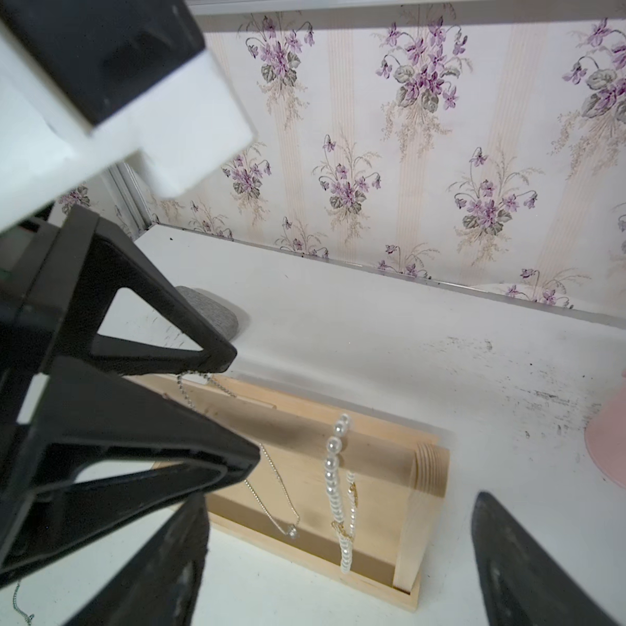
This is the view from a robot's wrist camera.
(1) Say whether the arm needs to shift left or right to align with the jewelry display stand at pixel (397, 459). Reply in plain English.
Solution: Going by the photo, right.
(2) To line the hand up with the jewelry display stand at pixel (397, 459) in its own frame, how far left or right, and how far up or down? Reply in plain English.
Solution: You'd move 3.0 centimeters right and 4.6 centimeters down.
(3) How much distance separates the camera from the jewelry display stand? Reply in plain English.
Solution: Its depth is about 16.8 centimeters.
